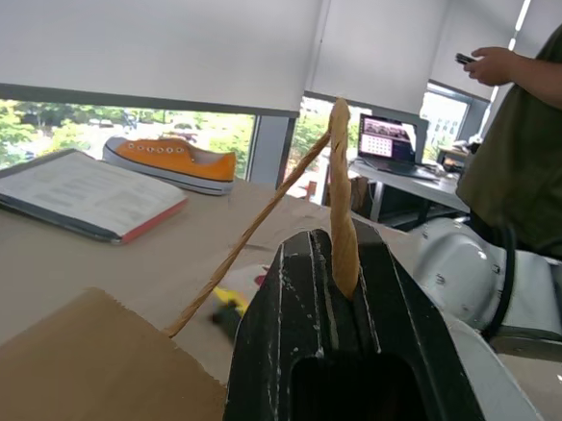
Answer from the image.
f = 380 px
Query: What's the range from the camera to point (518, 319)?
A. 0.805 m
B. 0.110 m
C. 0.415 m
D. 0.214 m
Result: D
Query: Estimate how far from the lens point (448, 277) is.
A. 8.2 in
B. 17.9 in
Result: A
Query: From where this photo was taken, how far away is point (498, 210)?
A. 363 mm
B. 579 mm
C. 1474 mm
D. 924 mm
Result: D
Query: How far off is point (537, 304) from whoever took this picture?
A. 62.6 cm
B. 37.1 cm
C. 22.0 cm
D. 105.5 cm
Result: C
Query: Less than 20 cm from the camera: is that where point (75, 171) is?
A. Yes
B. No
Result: B
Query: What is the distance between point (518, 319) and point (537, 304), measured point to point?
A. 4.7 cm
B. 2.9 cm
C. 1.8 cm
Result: C
